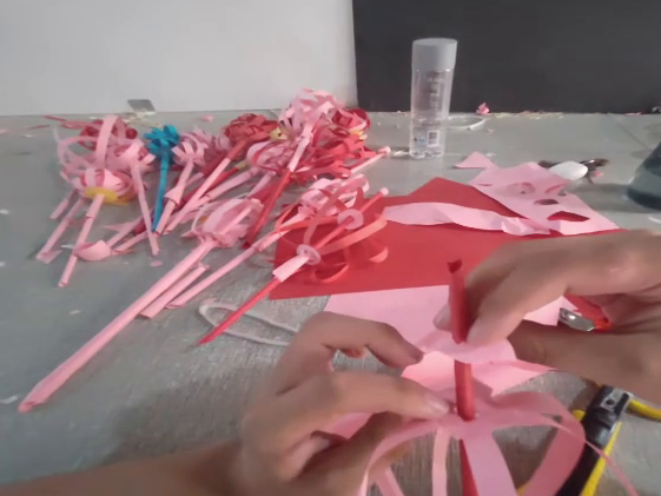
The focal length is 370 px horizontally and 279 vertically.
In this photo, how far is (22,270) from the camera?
0.487 meters

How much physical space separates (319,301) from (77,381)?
0.713 ft

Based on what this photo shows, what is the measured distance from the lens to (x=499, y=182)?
51.1 cm

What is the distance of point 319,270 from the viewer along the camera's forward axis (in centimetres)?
40.3

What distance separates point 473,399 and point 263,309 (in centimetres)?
26.4

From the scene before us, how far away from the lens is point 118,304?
0.416 meters

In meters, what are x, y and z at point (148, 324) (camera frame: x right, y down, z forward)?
(-0.170, 0.098, 0.380)

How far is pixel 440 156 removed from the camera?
599 millimetres

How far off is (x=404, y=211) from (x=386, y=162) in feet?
0.673

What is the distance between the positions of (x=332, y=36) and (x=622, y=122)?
0.590 metres

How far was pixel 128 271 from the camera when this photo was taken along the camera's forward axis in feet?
1.504

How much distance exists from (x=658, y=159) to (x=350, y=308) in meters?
0.427

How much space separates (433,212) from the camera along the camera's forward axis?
0.466 metres

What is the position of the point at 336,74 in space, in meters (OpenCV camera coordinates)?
(0.018, -0.452, 0.761)

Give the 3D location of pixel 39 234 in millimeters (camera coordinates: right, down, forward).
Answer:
(-370, -22, 543)

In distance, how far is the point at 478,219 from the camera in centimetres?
44.1

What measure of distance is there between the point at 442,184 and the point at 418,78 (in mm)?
195

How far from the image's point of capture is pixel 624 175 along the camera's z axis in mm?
494
